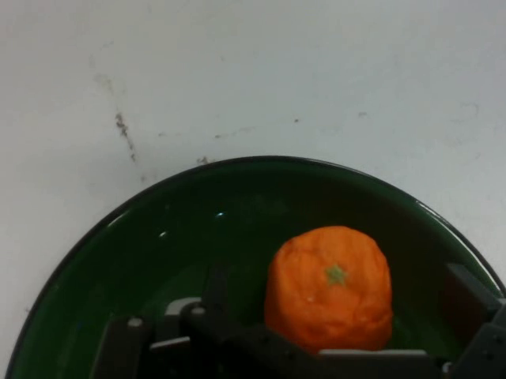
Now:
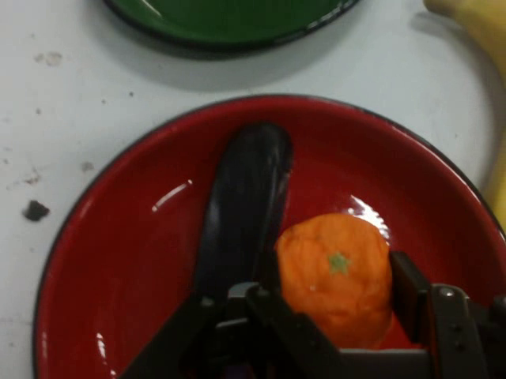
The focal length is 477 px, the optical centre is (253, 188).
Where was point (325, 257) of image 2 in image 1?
moved
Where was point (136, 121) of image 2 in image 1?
out of view
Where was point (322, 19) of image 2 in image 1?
out of view
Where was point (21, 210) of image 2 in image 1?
out of view
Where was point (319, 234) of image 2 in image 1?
moved
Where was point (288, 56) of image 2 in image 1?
out of view
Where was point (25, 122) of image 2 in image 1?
out of view
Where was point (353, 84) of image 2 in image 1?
out of view
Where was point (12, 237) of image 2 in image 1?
out of view
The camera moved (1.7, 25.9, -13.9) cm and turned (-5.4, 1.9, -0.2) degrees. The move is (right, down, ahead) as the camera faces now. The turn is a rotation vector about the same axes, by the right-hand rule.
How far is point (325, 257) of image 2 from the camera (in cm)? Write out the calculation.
Match in image 1: it moved, so can't triangulate
Estimated depth ≈ 16.5 cm
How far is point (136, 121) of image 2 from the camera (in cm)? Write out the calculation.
Match in image 1: out of view, so can't triangulate
Estimated depth ≈ 31.8 cm
